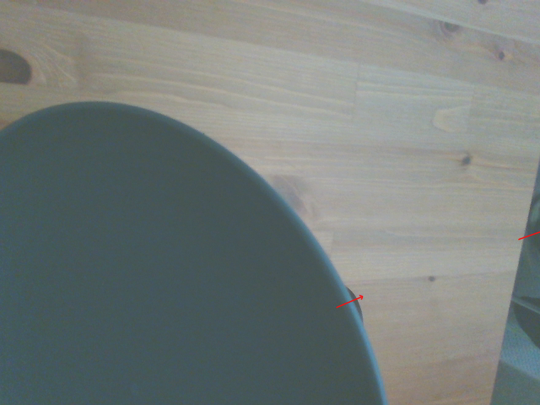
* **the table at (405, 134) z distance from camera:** 17.8 inches
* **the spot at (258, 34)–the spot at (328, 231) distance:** 6.6 inches
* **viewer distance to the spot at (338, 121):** 16.4 inches
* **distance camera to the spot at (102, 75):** 12.8 inches
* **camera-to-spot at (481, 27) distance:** 18.4 inches
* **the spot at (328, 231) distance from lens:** 17.1 inches
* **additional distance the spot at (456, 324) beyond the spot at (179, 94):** 7.2 inches
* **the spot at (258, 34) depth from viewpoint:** 14.5 inches
